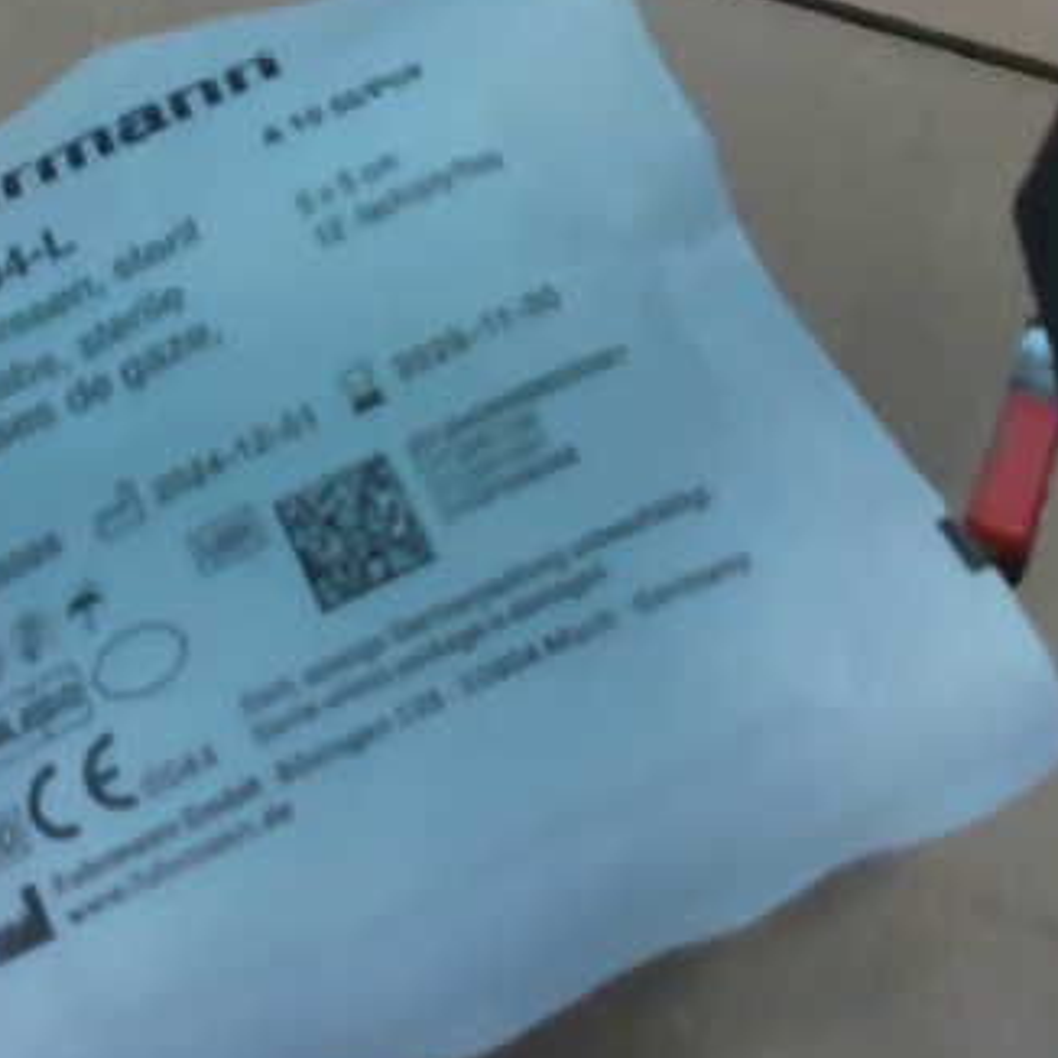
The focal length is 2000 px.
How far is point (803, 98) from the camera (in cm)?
17.9
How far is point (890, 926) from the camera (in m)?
0.15
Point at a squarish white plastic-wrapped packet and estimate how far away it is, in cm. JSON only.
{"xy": [374, 598], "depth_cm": 12.4}
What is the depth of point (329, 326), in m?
0.13
